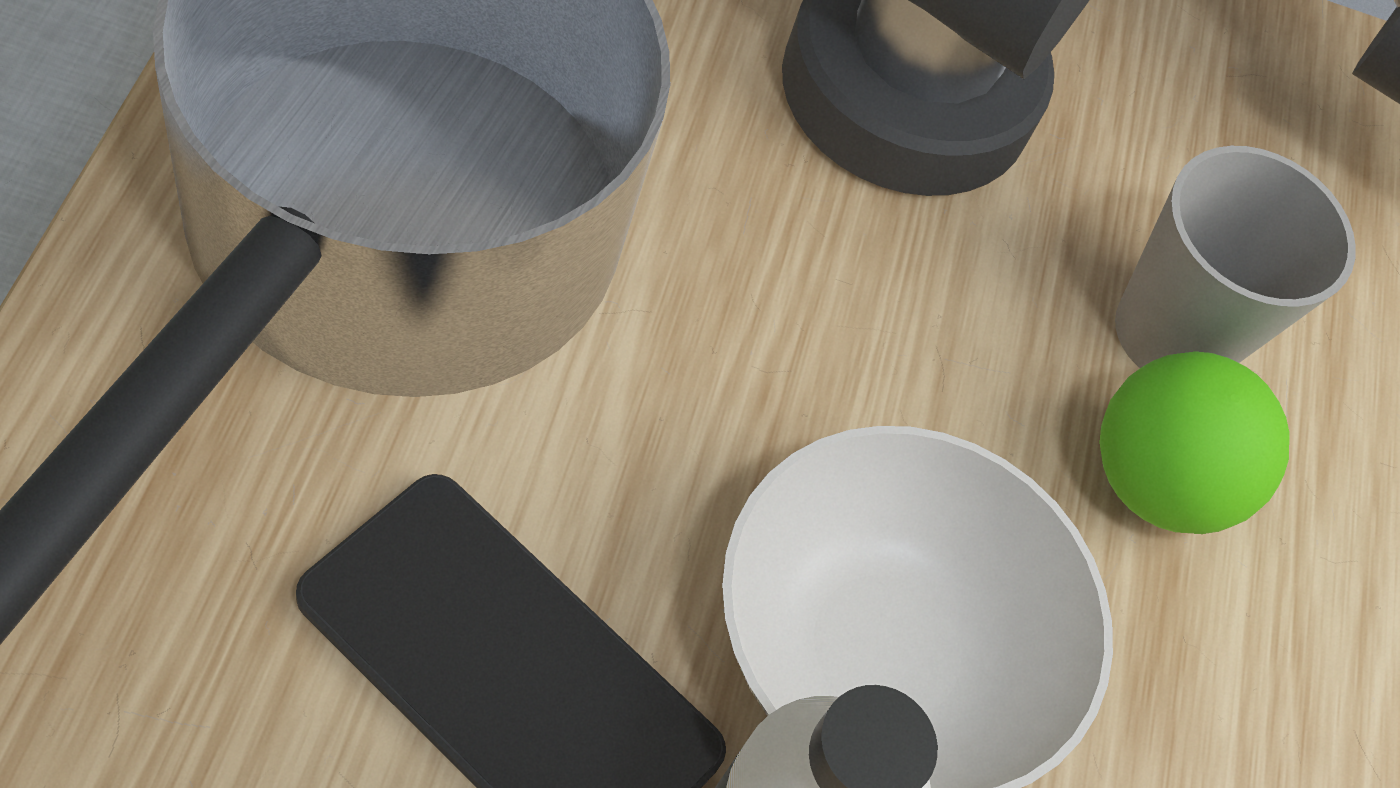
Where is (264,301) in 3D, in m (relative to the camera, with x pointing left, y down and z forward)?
(0.130, -0.028, 0.502)

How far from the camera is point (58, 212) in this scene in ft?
2.01

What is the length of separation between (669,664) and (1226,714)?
20.2cm

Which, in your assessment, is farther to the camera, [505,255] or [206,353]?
[505,255]

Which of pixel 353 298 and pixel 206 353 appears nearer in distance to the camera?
pixel 206 353

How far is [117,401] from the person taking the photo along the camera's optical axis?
0.46 m

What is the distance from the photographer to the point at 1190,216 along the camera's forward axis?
0.66 metres

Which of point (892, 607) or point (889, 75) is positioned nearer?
point (892, 607)

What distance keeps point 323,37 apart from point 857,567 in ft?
0.96

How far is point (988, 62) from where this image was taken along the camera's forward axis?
2.160 feet

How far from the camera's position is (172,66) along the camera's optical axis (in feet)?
1.86

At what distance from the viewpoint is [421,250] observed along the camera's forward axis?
0.52 meters

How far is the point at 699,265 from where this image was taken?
655 mm

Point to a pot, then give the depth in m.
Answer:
[380,167], 0.645 m

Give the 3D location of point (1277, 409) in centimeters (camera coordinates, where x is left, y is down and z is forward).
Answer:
(-20.5, 0.5, 59.8)

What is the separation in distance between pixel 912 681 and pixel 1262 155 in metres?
0.24

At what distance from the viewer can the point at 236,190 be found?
1.706ft

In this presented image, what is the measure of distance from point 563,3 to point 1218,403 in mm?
281

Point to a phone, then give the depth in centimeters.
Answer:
(499, 654), 55.3 centimeters
